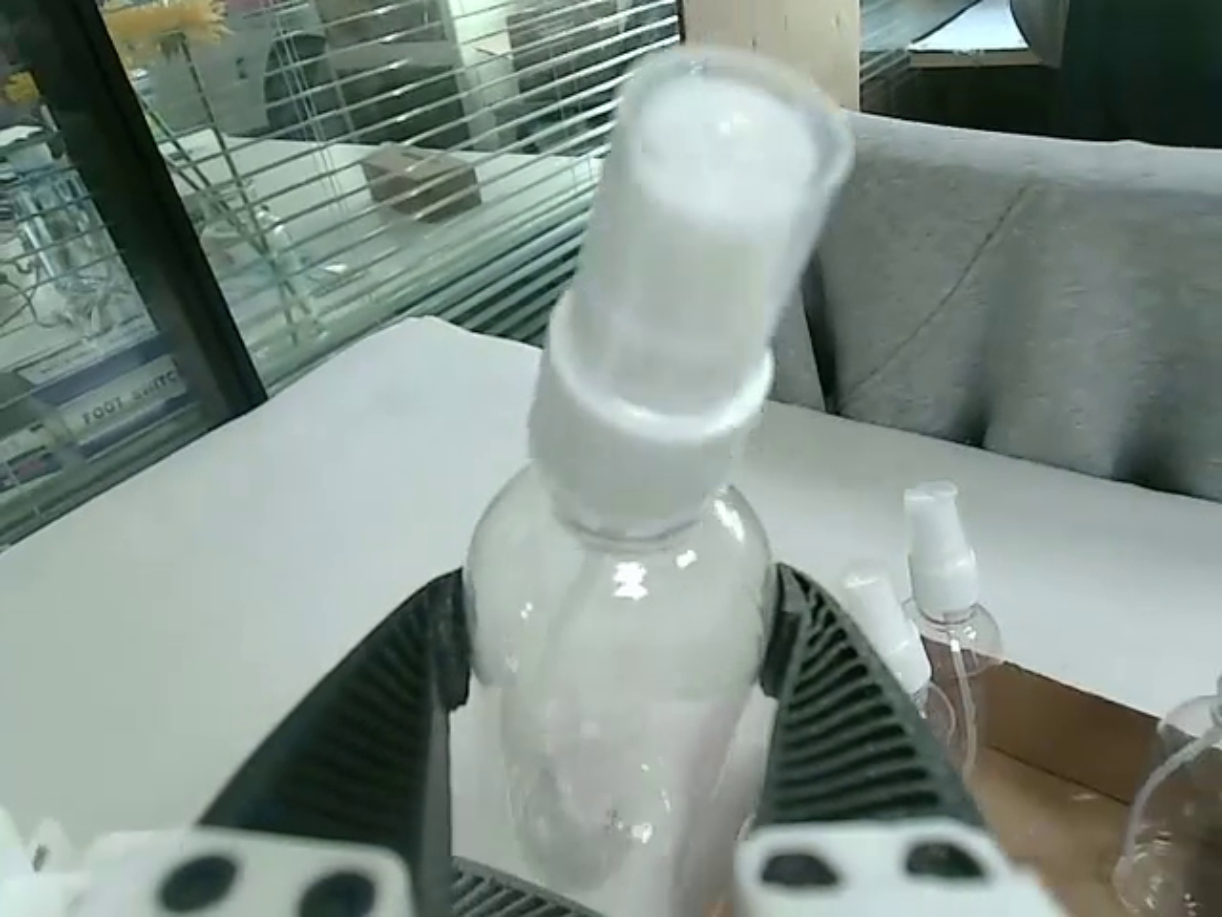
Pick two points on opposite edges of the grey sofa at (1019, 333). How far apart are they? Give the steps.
True size ≈ 17.4 cm
Edges: (1008, 454), (1039, 138)
Apparent size = √((1039 - 1008)² + (454 - 138)²) = 318 px
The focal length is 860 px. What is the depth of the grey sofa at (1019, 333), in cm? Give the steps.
Distance from the camera = focal length × true size / apparent size = 860 × 17.4 / 318 = 47.1 cm
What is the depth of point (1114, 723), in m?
0.330
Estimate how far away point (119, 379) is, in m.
0.806
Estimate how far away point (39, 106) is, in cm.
68.9
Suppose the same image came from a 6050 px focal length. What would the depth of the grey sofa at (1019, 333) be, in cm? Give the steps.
Distance from the camera = focal length × true size / apparent size = 6050 × 17.4 / 318 = 331.0 cm
